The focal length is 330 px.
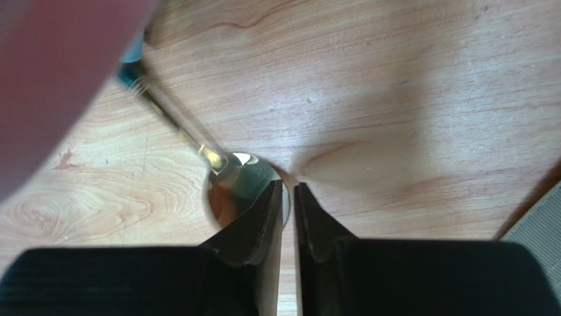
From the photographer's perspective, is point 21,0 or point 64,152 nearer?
point 21,0

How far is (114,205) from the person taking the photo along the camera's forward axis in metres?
0.217

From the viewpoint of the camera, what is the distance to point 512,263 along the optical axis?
3.3 centimetres

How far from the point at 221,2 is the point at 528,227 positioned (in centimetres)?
15.7

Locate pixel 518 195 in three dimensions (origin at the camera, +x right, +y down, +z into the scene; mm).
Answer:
(95, 15, 128)

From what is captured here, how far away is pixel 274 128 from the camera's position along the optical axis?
0.156 metres

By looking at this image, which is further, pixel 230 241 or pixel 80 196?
pixel 80 196

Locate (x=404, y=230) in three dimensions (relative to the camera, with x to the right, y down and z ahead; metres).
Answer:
(0.058, 0.034, 0.151)

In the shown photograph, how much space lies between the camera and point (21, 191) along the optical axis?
0.820 feet

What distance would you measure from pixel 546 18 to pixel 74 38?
0.612 feet

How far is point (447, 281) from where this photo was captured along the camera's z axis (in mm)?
32

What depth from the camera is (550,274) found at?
0.393 feet

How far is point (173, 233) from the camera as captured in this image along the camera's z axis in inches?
8.14

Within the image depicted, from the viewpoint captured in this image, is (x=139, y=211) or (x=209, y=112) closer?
(x=209, y=112)

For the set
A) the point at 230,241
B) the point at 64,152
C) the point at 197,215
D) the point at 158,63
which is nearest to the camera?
the point at 230,241

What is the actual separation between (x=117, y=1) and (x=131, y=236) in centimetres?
14.7

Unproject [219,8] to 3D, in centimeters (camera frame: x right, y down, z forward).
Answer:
(-2.7, -6.7, 14.5)

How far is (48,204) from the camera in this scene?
0.243 m

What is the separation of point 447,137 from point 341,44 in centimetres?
5.7

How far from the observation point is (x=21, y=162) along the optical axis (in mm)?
226

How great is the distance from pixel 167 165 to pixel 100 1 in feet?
0.285

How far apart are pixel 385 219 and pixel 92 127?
175mm

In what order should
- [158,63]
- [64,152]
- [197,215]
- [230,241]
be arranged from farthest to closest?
1. [64,152]
2. [197,215]
3. [158,63]
4. [230,241]
